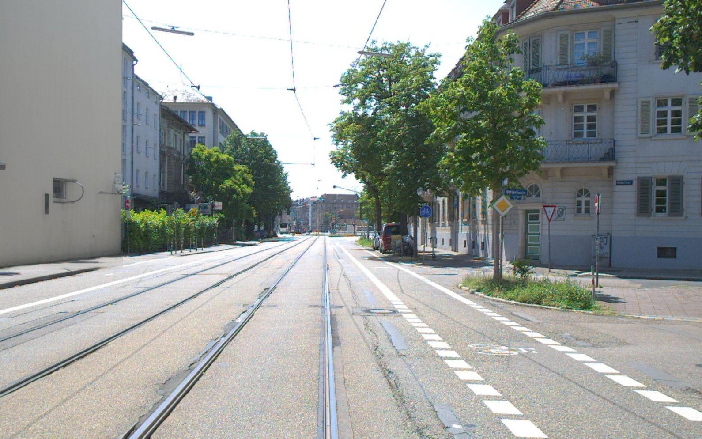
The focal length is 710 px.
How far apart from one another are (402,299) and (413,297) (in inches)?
26.8

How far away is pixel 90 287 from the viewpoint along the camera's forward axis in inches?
741

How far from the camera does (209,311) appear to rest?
13.3m

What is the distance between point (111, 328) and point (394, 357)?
474cm

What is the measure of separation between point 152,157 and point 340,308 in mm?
59614

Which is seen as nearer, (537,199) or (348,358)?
(348,358)

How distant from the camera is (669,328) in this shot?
12205 mm

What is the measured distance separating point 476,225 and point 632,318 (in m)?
28.9

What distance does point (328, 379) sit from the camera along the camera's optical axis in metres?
7.60

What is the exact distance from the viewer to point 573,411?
20.8 feet

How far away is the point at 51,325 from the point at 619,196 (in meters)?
26.7

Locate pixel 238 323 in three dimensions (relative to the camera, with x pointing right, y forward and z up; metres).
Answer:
(-1.92, 12.10, -1.70)

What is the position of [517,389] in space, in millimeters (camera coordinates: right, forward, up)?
(1688, 7234, -1645)

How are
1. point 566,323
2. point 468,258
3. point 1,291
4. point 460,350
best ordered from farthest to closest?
point 468,258 > point 1,291 > point 566,323 > point 460,350

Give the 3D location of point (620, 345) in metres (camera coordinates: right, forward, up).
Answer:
(3.93, 10.41, -1.75)

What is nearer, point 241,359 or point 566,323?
point 241,359

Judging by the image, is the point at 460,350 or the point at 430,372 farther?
the point at 460,350

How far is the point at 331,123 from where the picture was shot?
155 ft

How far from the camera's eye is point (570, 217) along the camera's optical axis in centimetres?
3323

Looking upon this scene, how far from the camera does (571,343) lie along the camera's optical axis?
1050 centimetres

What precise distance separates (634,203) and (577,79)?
19.5ft

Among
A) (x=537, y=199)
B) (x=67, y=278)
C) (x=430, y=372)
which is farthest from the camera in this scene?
(x=537, y=199)

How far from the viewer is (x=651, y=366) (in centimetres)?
875
